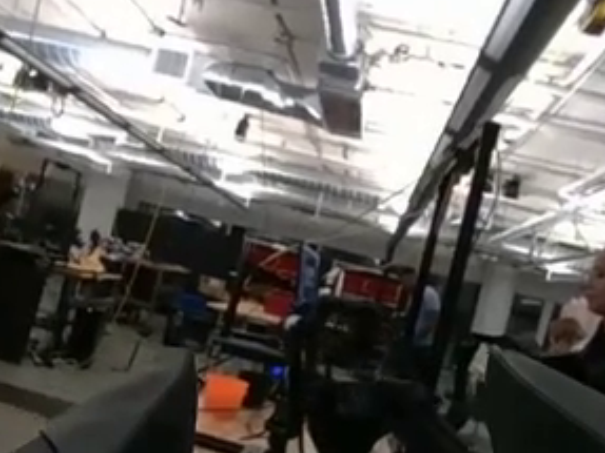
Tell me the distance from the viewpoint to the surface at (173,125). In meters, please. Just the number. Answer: 6.156
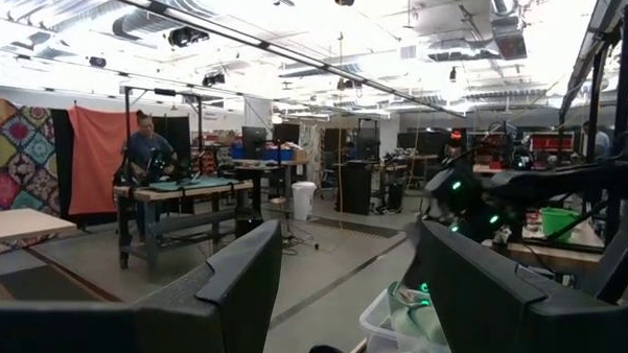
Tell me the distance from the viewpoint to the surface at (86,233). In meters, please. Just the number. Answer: 4.883
